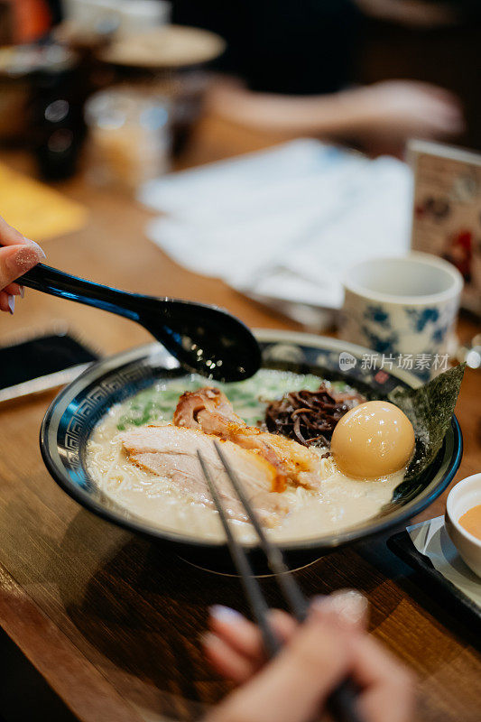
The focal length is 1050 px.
> How long is the sliced chashu pork @ (189, 473), measured along its longest visible side?
Options: 0.407 m | 0.248 m | 0.092 m | 0.152 m
0.092 m
> Given the sliced chashu pork @ (189, 473) and the white ceramic cup @ (402, 308), return the one closer to the camera.
Options: the white ceramic cup | the sliced chashu pork
the sliced chashu pork
> How much jaw opening does the white ceramic cup @ (402, 308) require?
Options: 0.037 m | 0.075 m | 0.305 m | 0.151 m
0.075 m
